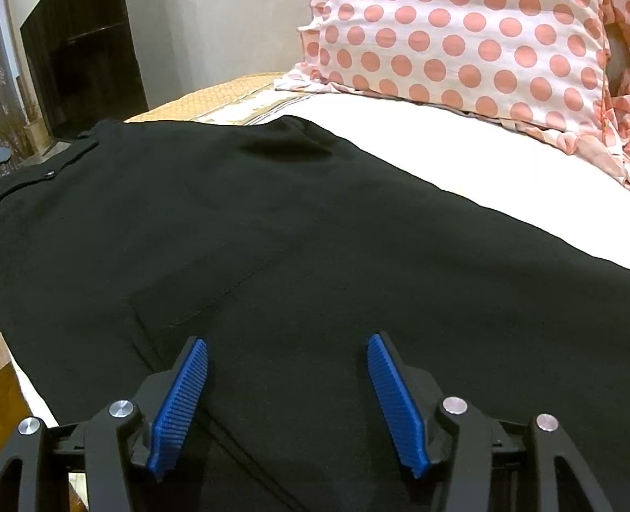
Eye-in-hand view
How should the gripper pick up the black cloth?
Pinch a fold of the fabric gently and lift slowly so it doesn't snag or pull on the stitching.

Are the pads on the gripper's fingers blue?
Yes, both of the gripper's finger pads are blue.

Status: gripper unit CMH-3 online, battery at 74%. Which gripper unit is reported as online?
CMH-3

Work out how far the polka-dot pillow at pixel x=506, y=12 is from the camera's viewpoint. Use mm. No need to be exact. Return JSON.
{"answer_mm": 272}

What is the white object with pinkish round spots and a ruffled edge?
It is a pillow.

